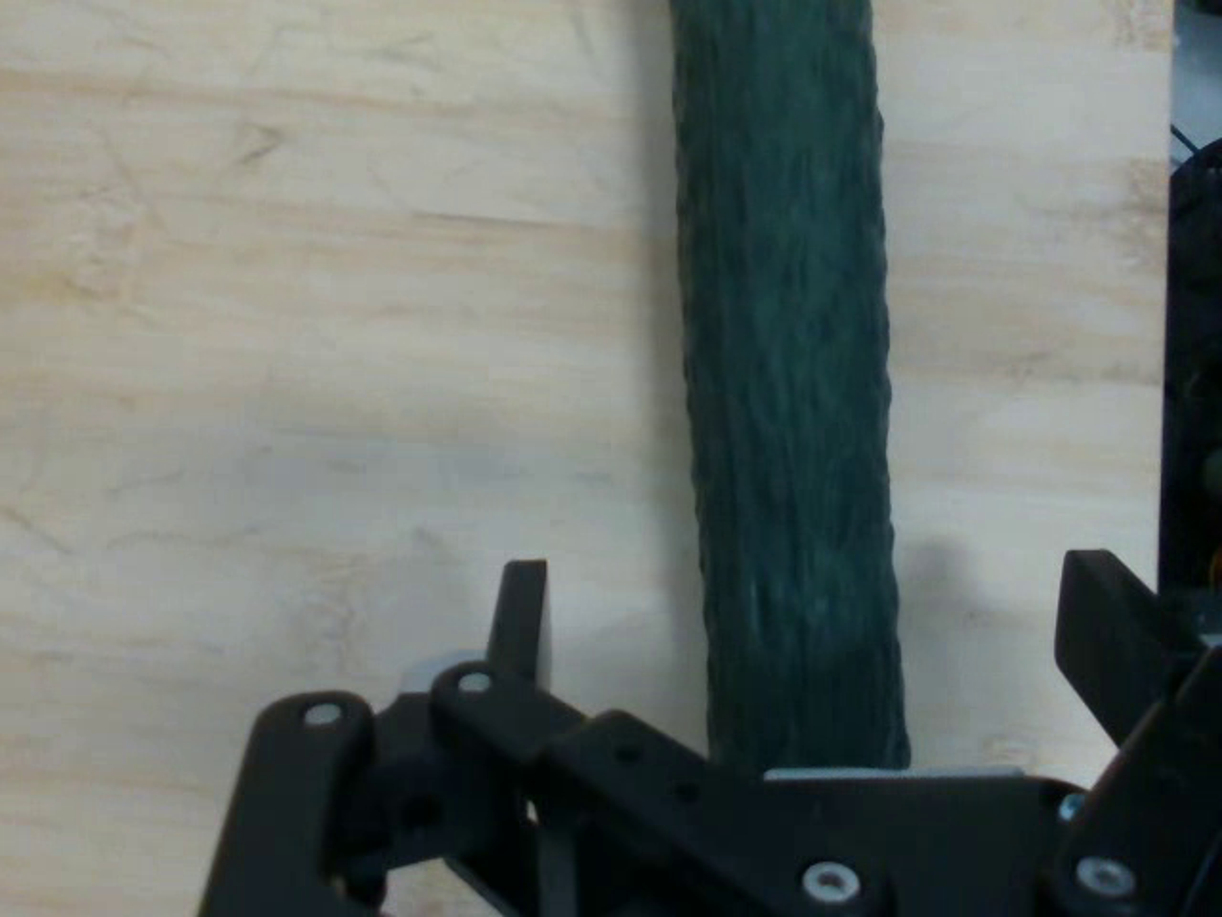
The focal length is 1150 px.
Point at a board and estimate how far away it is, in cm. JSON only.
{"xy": [287, 287], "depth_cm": 24.2}
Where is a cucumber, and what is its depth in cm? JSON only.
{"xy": [791, 381], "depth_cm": 20.6}
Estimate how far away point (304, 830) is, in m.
0.106
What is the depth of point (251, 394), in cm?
23.8
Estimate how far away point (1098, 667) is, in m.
0.170
